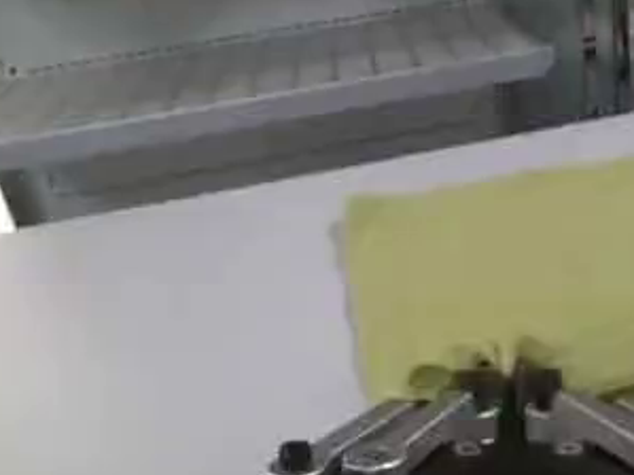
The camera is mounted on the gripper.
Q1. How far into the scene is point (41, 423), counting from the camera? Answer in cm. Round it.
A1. 32

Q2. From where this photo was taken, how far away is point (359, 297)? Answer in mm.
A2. 341

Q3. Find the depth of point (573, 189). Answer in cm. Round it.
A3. 38

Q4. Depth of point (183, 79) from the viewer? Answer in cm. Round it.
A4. 111

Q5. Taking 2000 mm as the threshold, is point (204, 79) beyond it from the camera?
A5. No

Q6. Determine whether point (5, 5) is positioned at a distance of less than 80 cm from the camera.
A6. No

